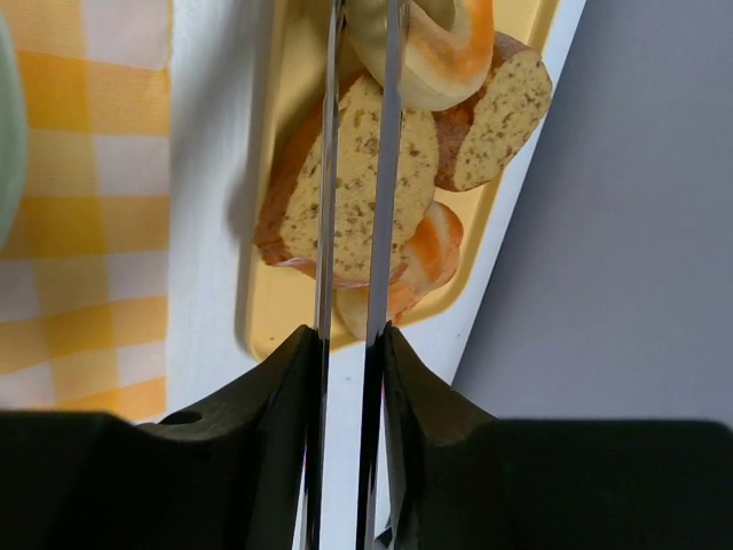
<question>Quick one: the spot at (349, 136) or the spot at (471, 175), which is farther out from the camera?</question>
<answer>spot at (471, 175)</answer>
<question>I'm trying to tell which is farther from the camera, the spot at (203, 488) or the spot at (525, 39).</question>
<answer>spot at (525, 39)</answer>
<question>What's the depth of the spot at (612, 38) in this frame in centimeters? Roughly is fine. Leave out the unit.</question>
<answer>37</answer>
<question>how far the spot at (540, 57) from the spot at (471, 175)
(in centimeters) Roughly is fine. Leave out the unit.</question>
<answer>9</answer>
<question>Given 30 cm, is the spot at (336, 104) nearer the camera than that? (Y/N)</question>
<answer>Y</answer>
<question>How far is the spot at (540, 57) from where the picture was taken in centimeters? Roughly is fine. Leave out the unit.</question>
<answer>29</answer>
